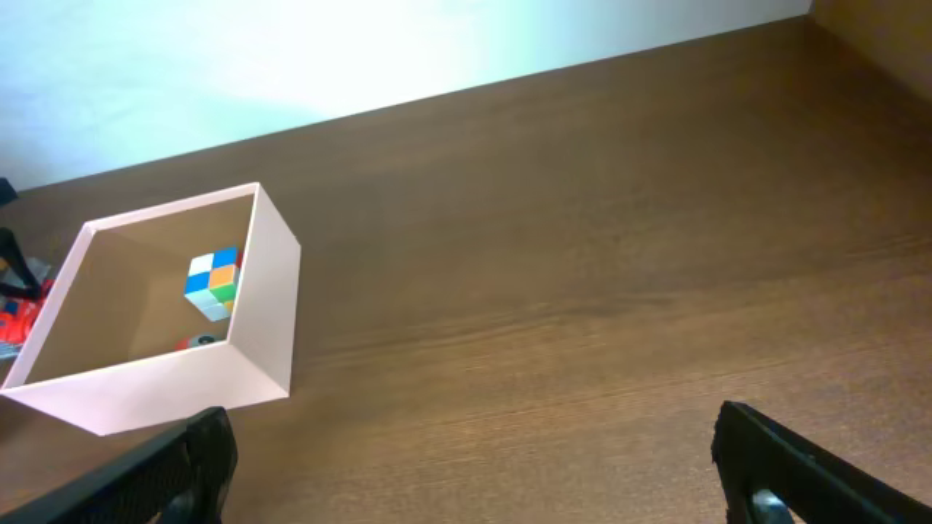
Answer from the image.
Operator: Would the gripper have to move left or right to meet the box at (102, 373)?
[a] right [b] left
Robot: b
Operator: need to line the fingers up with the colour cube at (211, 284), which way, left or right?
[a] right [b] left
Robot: b
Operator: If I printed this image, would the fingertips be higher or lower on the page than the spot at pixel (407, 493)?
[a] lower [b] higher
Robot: b
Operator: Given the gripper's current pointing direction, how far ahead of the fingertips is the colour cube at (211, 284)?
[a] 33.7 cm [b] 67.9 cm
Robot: a
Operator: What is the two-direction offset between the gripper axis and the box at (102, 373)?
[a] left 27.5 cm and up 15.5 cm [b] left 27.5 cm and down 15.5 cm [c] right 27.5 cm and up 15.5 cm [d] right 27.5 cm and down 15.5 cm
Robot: b
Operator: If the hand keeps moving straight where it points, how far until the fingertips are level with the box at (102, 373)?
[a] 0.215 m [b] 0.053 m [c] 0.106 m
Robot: a
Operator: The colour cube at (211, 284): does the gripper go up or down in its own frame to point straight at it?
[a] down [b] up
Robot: a
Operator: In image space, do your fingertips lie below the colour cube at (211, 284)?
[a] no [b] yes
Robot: b
